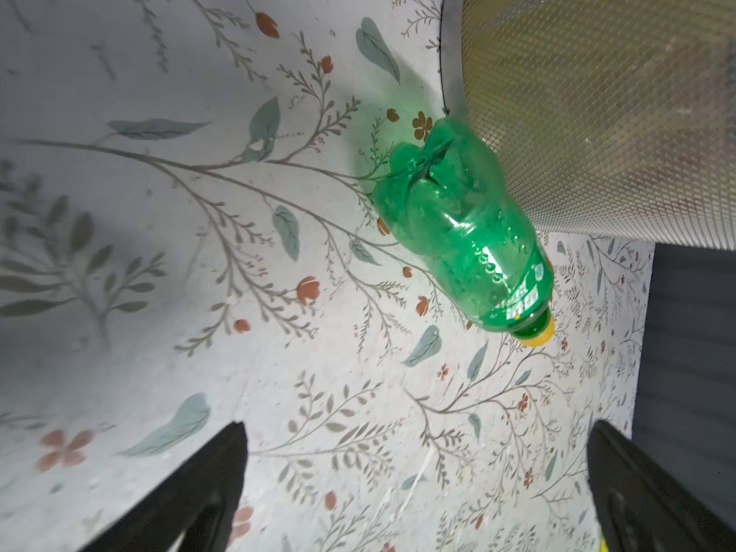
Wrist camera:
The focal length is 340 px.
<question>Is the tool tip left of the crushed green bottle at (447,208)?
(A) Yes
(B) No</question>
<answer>(A) Yes</answer>
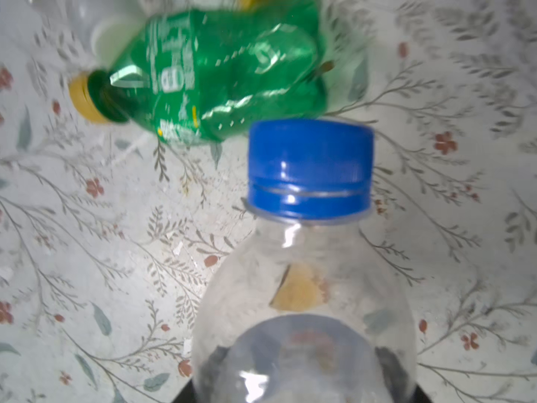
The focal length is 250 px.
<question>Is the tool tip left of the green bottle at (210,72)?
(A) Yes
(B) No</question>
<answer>(B) No</answer>
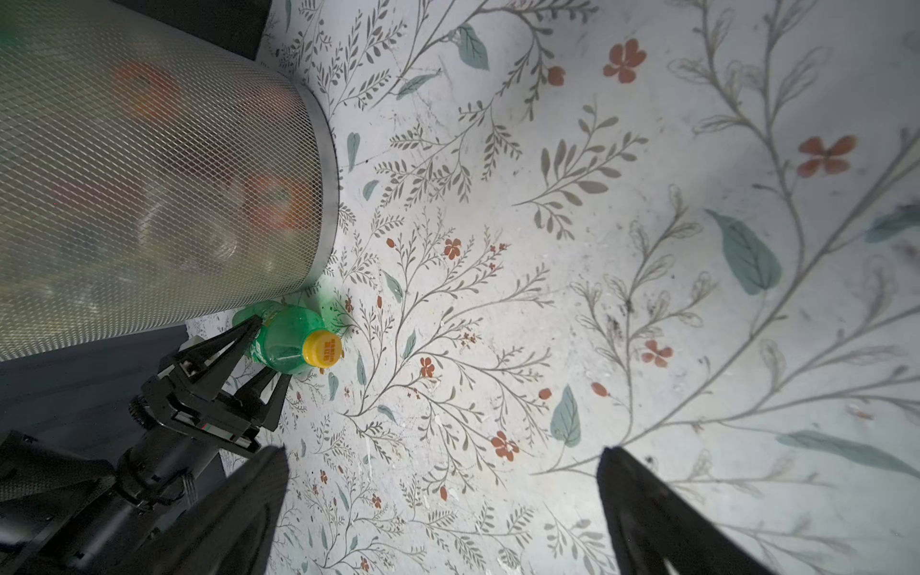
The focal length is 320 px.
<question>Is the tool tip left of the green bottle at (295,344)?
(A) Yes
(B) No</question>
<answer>(B) No</answer>
